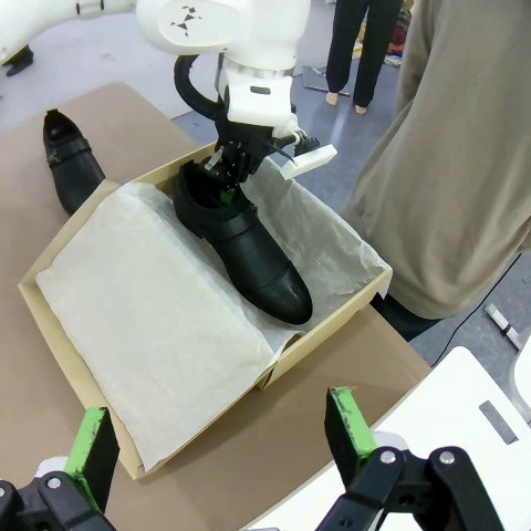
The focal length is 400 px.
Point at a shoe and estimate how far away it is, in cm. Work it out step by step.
Location: (260, 270)
Edges: (181, 170), (307, 321)
Size in the image = sqrt((307 - 181)^2 + (321 - 170)^2) = 197 px
Physical size ≈ 26.7 cm
Distance from the camera = focal length * physical size / size in the image = 400 * 26.7 / 197 = 54.2 cm
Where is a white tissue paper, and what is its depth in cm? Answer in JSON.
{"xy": [172, 343], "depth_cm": 47.2}
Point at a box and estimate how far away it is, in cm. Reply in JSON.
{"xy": [300, 347], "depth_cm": 45.7}
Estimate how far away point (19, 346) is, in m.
0.54
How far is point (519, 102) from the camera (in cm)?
35.3
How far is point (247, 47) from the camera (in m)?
0.34
